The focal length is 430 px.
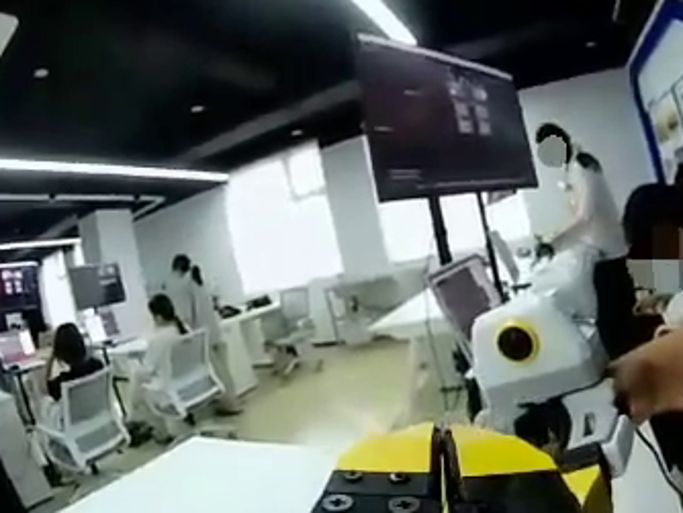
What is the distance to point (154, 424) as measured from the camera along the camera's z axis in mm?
3233

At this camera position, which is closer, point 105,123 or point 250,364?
point 105,123

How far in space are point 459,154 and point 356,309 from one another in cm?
429.0

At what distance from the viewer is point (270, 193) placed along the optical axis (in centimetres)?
574.3

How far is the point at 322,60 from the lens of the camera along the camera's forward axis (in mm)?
3460

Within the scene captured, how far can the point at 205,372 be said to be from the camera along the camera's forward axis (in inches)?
120.49

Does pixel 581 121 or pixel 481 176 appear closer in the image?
pixel 481 176

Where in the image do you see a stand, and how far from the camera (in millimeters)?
(440, 227), 1063 millimeters

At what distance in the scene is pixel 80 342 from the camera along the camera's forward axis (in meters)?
2.180

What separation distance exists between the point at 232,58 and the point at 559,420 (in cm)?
345.2

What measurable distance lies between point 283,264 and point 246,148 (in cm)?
157.3

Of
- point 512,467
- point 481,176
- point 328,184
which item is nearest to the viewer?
point 512,467

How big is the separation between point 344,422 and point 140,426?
1.843m

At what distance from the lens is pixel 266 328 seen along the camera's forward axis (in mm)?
4913

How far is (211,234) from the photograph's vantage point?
6.053m

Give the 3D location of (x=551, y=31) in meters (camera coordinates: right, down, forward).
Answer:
(1.828, -2.065, 3.221)

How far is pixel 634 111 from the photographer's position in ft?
11.960

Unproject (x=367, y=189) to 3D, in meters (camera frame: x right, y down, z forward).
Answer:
(0.304, -0.819, 5.244)
